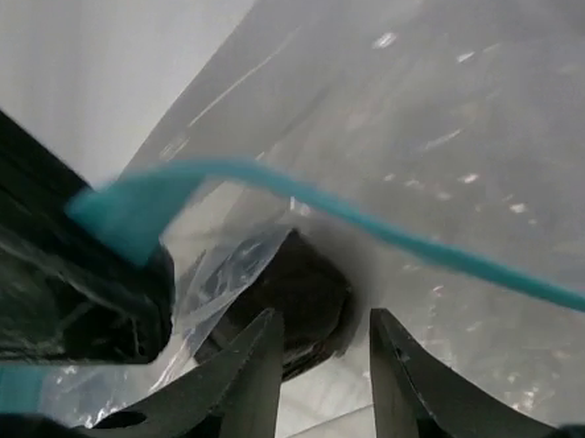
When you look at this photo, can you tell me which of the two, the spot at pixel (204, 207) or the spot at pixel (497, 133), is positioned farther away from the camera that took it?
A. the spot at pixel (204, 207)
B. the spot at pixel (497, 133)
A

